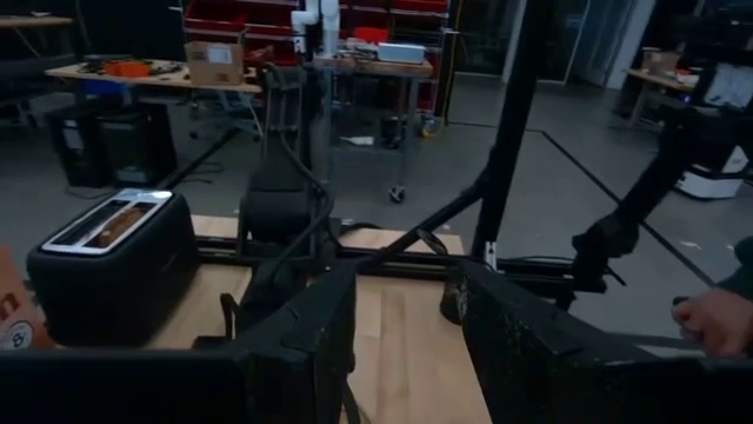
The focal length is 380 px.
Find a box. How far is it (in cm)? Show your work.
Position in the image: (215, 58)
Endpoints: (187, 63), (242, 63)
Size in pixels = 242 - 187 = 55 px
True size: about 37.5 cm
Distance from the camera = focal length * true size / size in pixels = 380 * 37.5 / 55 = 259.1 cm
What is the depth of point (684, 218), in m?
3.276
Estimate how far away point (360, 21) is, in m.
3.627
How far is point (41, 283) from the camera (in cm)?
51.8
